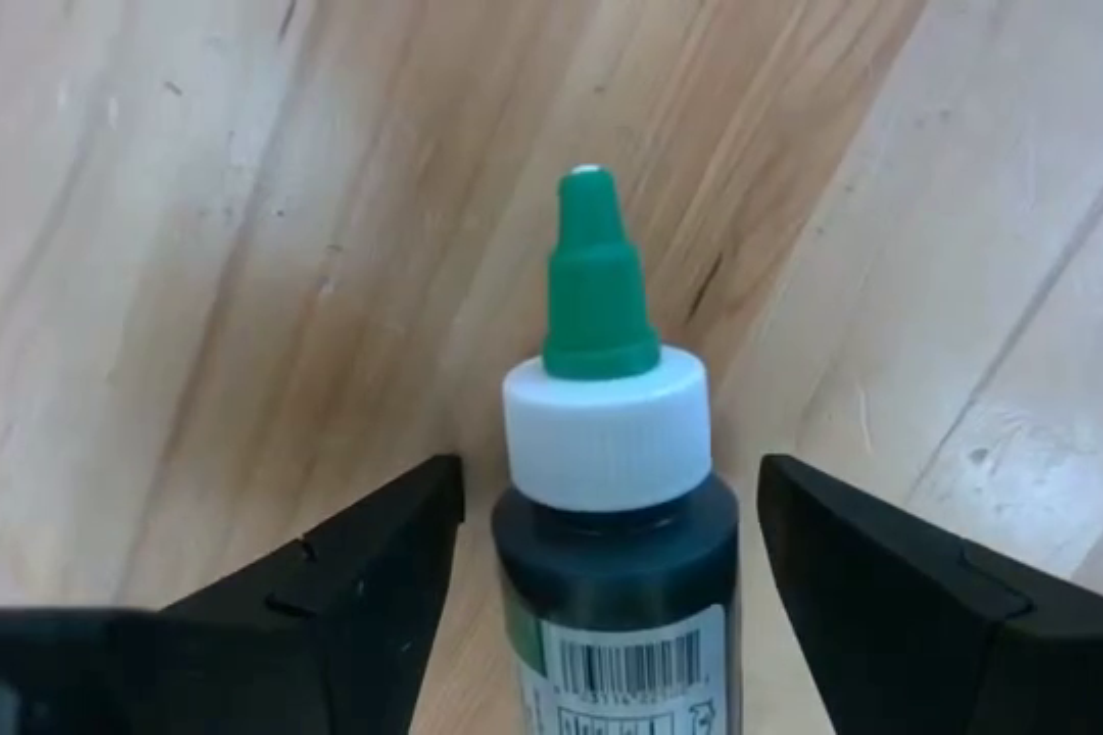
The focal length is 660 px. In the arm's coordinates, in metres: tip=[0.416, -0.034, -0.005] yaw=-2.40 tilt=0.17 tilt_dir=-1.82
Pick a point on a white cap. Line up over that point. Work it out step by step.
White cap: at (609, 437)
Where the gripper would land: (612, 489)
Error right in the picture ≈ -0.007 m
Error up in the picture ≈ 0.019 m
Picture right, in the arm's axes = (cos(yaw), sin(yaw)) = (cos(-2.40), sin(-2.40)) = (-0.737, -0.675)
Picture up, in the arm's axes = (-sin(yaw), cos(yaw)) = (0.675, -0.737)
Move = error right · picture right + error up · picture up = -0.007 · (-0.737, -0.675) + 0.019 · (0.675, -0.737) = (0.018, -0.009) m
Target = tip + move = (0.416, -0.034) + (0.018, -0.009) = (0.434, -0.043) m
Distance to move = √(0.018² + (-0.009)²) = 0.02012 m
Lined up before moving (within 0.02 m)? 0.02012 ≥ 0.02, so no
